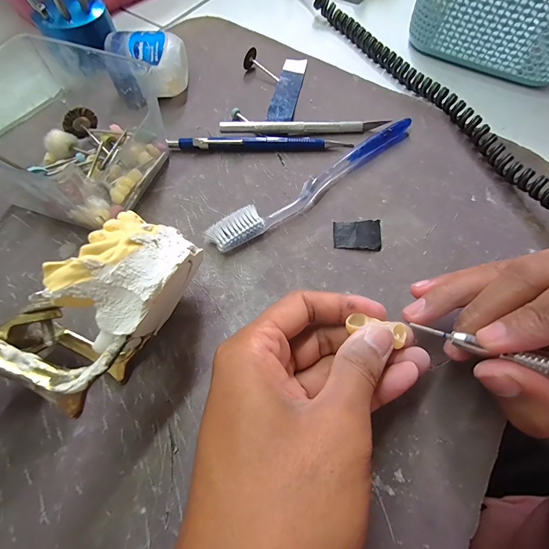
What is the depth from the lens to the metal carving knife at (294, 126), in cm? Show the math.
Opposite edges: (219, 125), (384, 124)
True size across the line of sight ≈ 13.2 cm
Size in pixels = √((384 - 219)² + (125 - 124)²) = 165 px
Focal length ≈ 290 px
Distance = focal length × true size / size in pixels = 290 × 13.2 / 165 = 23.2 cm
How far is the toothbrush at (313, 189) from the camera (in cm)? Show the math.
Opposite edges: (212, 243), (408, 133)
True size across the line of sight ≈ 16.3 cm
Size in pixels = √((408 - 212)² + (243 - 133)²) = 225 px
Distance = focal length × true size / size in pixels = 290 × 16.3 / 225 = 21.0 cm
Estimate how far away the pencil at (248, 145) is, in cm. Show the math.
Opposite edges: (167, 144), (351, 144)
True size across the line of sight ≈ 14.3 cm
Size in pixels = 351 - 167 = 184 px
Distance = focal length × true size / size in pixels = 290 × 14.3 / 184 = 22.5 cm
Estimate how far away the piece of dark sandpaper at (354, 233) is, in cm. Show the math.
Opposite edges: (333, 236), (380, 235)
True size across the line of sight ≈ 3.3 cm
Size in pixels = √((380 - 333)² + (236 - 235)²) = 47 px
Distance = focal length × true size / size in pixels = 290 × 3.3 / 47 = 20.4 cm
